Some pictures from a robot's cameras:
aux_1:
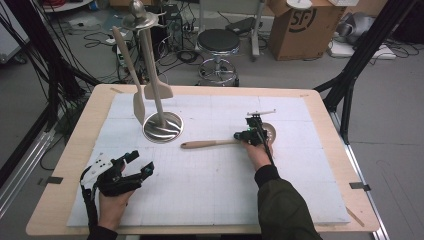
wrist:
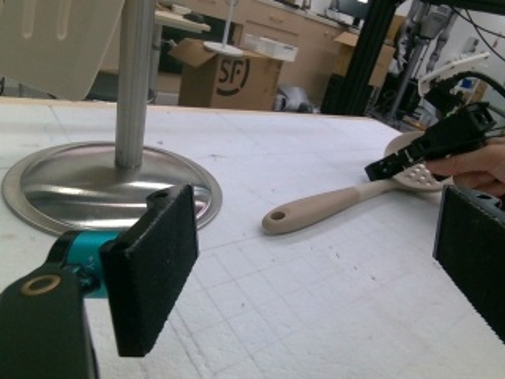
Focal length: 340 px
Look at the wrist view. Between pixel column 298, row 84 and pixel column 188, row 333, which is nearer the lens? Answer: That would be pixel column 188, row 333.
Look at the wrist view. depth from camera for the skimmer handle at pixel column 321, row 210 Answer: About 288 mm from the camera.
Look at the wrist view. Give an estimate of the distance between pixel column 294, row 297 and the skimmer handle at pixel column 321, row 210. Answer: About 98 mm, straight-line.
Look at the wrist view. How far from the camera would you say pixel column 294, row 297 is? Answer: Roughly 209 mm from the viewpoint.
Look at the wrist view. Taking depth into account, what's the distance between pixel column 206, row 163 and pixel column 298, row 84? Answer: Looks like 3057 mm.
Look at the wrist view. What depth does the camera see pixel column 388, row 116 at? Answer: Pixel column 388, row 116 sits about 3341 mm away.
